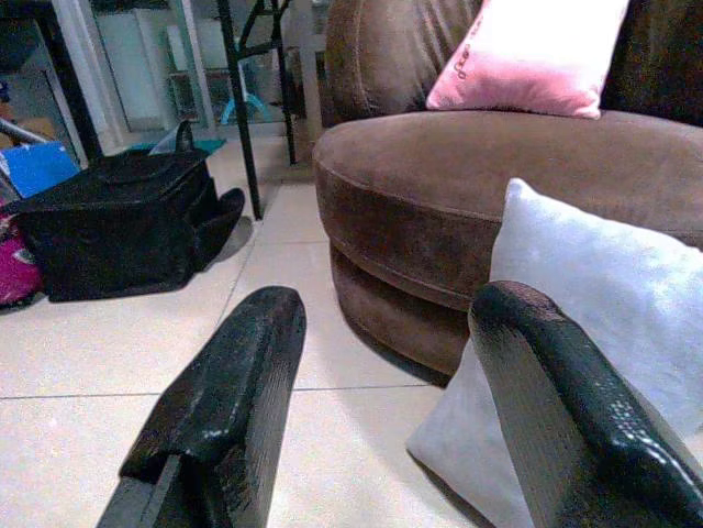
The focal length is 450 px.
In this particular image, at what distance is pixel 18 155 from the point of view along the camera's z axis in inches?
46.07

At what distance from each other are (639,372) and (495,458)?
18.7 cm

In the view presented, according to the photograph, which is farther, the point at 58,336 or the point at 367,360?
the point at 58,336

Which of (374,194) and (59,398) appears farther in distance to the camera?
(59,398)

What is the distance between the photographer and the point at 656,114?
0.840 meters

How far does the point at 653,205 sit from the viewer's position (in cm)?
50.2

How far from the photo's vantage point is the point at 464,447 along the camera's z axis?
54.6 cm

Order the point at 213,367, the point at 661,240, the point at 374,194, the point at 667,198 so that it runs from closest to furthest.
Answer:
the point at 213,367
the point at 661,240
the point at 667,198
the point at 374,194

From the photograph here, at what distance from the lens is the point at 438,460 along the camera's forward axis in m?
0.598

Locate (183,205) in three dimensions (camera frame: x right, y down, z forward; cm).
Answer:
(-42.5, -15.0, 111.2)

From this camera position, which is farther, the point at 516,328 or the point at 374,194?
the point at 374,194

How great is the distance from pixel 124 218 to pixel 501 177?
2.652 ft

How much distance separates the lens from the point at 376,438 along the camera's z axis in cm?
68.6

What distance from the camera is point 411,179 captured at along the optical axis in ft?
2.013

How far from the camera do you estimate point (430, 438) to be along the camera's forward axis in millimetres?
615

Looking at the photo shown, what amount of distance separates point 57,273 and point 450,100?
954mm

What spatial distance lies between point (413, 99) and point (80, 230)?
780 mm

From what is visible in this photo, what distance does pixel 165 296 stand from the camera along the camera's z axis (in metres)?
1.092

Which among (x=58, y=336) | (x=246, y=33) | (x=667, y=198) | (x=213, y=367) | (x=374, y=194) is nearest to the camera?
(x=213, y=367)

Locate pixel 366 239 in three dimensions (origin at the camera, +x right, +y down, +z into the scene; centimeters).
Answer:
(1.7, -4.2, 71.6)

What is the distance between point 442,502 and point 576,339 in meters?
0.600

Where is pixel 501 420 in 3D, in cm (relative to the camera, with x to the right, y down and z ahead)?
(3.1, 3.3, 9.5)

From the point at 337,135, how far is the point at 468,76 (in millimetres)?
246
